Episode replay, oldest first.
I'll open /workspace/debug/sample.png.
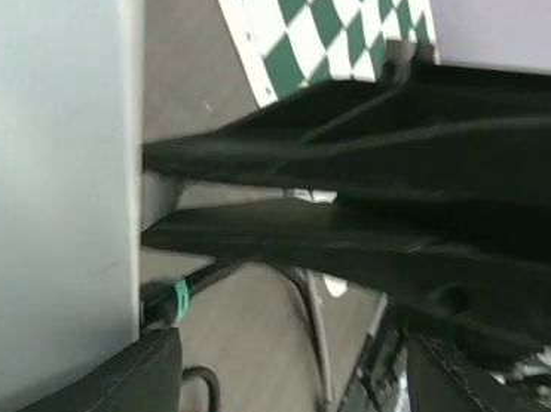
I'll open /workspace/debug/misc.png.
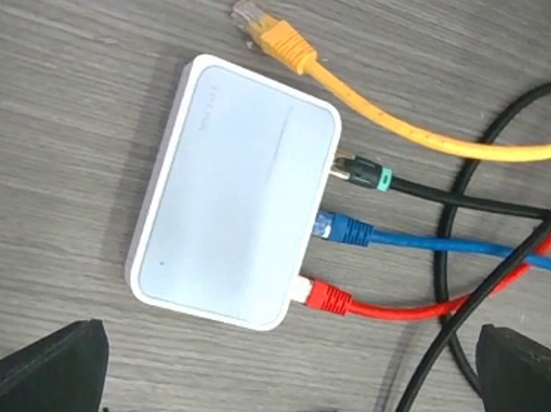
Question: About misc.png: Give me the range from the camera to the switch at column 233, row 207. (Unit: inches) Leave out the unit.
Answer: 10.6

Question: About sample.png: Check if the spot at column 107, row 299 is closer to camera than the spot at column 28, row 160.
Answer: no

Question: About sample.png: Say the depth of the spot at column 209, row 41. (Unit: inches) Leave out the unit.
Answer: 14.1

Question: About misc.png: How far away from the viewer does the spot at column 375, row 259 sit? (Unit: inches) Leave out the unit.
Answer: 12.5

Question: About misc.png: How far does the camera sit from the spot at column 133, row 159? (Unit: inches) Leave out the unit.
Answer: 10.9

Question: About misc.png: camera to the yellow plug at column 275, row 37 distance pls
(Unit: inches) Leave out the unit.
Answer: 10.7

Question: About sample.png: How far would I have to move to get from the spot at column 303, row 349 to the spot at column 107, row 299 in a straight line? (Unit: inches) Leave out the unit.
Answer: 14.4

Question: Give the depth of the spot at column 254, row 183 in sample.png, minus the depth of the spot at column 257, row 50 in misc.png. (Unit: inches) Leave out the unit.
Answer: -5.6

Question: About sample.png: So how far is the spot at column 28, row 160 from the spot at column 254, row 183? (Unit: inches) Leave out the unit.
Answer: 2.5

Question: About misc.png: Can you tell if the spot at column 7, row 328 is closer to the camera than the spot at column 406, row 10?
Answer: yes

